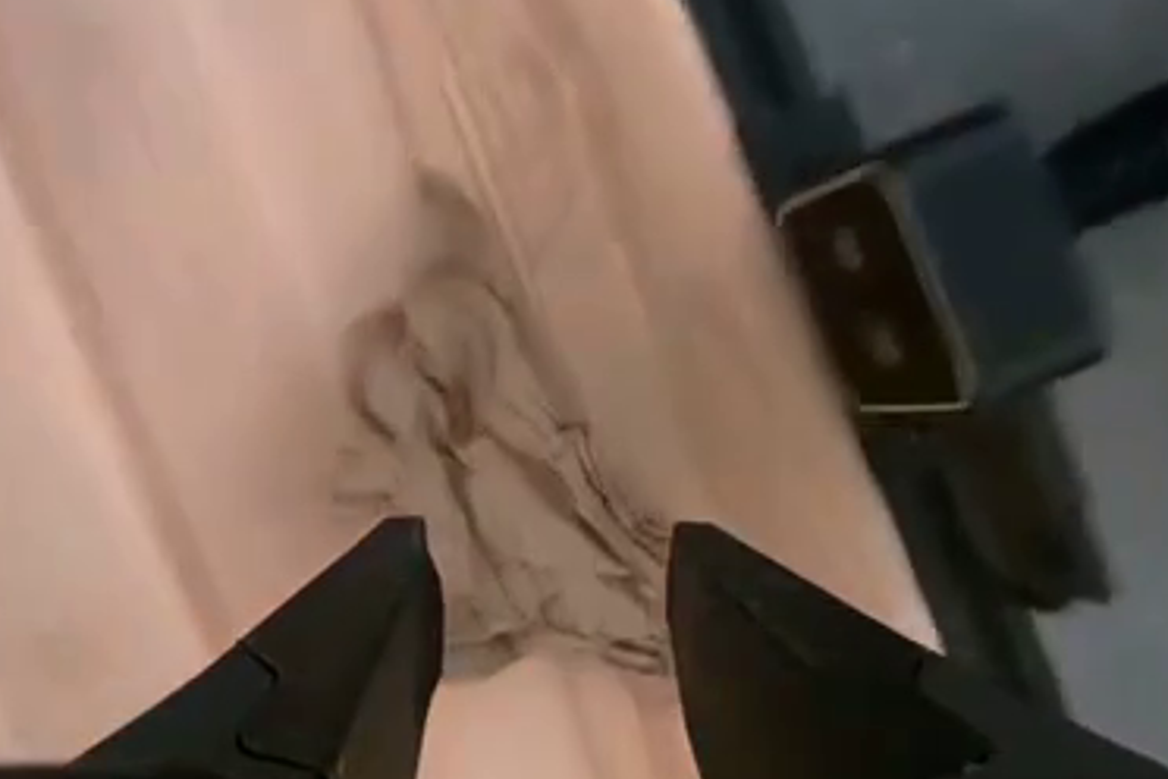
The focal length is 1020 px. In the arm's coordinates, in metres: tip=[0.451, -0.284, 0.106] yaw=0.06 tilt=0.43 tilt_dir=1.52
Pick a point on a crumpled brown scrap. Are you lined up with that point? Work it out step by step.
Crumpled brown scrap: at (507, 479)
Spot straight below the gripper: (494, 529)
Error right in the image ≈ 0.002 m
Error up in the image ≈ 0.010 m
Image right, in the arm's axes = (cos(yaw), sin(yaw)) = (cos(0.06), sin(0.06)) = (0.998, 0.060)
Image up, in the arm's axes = (-sin(yaw), cos(yaw)) = (-0.060, 0.998)
Move = error right × image right + error up × image up = 0.002 × (0.998, 0.060) + 0.010 × (-0.060, 0.998) = (0.001, 0.010) m
Target = tip + move = (0.451, -0.284) + (0.001, 0.010) = (0.452, -0.274) m
Length of the move = √(0.001² + 0.010²) = 0.010 m
Lined up (within 0.02 m)? 0.010 < 0.02, so yes
